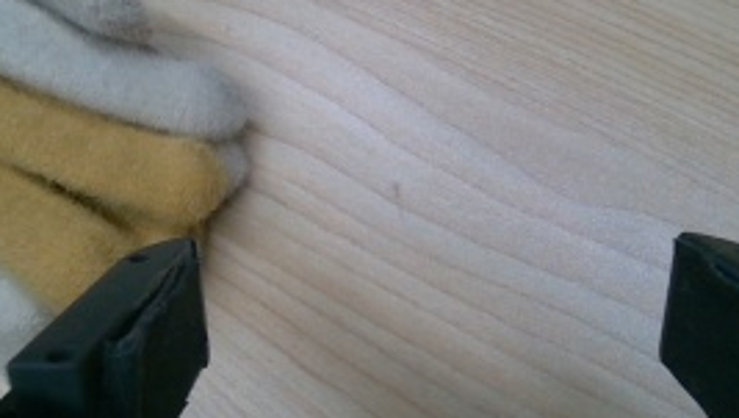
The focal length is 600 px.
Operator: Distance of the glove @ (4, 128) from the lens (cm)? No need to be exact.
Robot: I'd estimate 14 centimetres.
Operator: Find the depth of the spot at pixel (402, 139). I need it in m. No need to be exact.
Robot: It's 0.16 metres away.
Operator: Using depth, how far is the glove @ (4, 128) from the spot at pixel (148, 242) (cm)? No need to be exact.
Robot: They're about 4 centimetres apart.
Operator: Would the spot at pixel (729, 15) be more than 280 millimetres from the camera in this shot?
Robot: no
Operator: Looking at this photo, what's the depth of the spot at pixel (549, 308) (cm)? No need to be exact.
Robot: Depth: 14 centimetres.
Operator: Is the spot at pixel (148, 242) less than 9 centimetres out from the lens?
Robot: no
